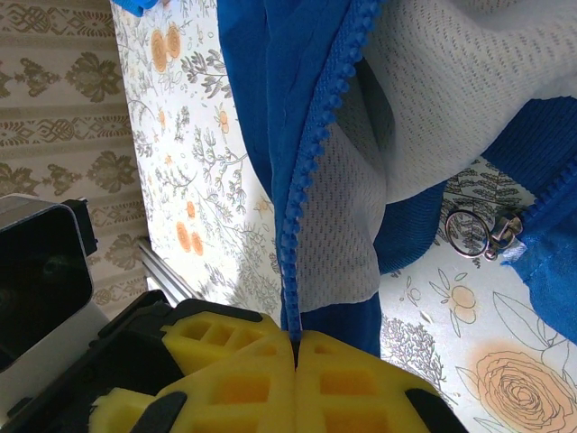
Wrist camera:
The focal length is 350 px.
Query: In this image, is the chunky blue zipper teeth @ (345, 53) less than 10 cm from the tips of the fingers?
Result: Yes
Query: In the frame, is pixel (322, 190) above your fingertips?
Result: Yes
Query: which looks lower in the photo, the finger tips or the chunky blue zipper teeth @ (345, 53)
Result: The finger tips
